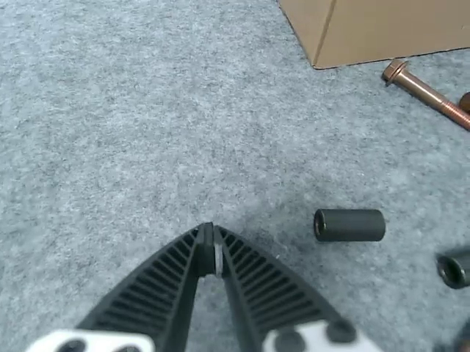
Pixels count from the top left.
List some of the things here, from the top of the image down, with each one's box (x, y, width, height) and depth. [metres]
cardboard box: [279, 0, 191, 68], 0.233 m
copper hex bolt: [383, 59, 87, 72], 0.244 m
black cylindrical tube: [314, 209, 72, 32], 0.178 m
black cylindrical tube: [437, 247, 33, 42], 0.177 m

